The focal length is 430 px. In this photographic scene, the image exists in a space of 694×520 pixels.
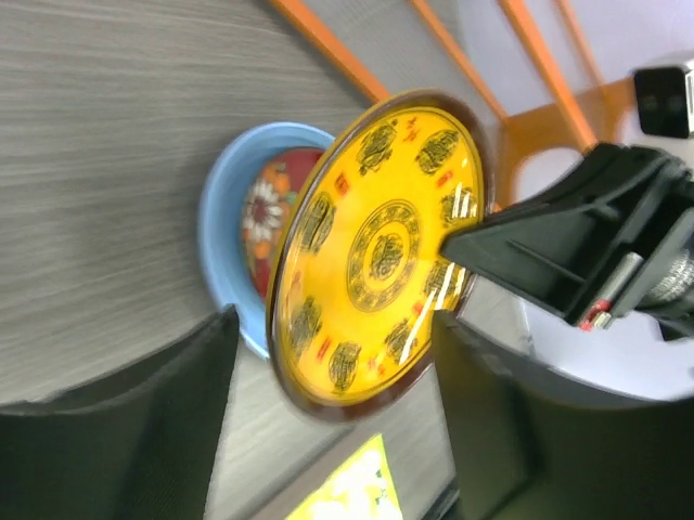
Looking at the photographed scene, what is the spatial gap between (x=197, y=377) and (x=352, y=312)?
10.4 centimetres

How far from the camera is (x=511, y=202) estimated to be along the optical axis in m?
0.621

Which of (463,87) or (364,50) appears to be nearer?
(364,50)

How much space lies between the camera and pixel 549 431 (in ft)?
0.208

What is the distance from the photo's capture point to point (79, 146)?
0.814 feet

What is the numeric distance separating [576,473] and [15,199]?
10.77 inches

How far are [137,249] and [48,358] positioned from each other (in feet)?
0.254

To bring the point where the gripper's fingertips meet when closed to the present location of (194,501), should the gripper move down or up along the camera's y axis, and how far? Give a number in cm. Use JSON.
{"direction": "down", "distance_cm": 3.7}

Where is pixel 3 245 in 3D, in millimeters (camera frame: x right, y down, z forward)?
(-179, -9, 218)

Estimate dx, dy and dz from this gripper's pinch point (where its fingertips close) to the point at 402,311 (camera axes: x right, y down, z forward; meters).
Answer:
(0.032, 0.008, 0.074)

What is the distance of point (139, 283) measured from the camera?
266 mm

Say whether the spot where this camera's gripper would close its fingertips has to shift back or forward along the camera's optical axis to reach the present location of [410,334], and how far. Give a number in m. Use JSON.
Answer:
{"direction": "forward", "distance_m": 0.079}

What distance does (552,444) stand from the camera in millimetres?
62

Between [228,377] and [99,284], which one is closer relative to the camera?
[228,377]

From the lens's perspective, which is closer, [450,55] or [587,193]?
[587,193]

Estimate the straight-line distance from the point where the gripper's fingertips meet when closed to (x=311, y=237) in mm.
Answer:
29

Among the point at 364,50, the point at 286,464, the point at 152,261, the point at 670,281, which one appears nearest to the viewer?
the point at 670,281

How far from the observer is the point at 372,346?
21.2 cm

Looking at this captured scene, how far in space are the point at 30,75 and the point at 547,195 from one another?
0.980 feet

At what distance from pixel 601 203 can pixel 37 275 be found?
30.2 cm

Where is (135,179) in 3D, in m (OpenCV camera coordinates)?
(-0.136, -0.053, 0.270)

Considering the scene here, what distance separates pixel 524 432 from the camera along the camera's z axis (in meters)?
0.072

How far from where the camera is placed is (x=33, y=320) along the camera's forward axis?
225 mm

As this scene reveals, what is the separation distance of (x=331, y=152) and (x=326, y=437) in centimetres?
29.3

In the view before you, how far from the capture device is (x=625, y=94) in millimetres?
559

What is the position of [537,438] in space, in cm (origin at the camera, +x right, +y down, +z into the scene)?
(3.0, 2.8, 6.7)

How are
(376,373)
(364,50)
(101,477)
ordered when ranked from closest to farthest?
1. (101,477)
2. (376,373)
3. (364,50)
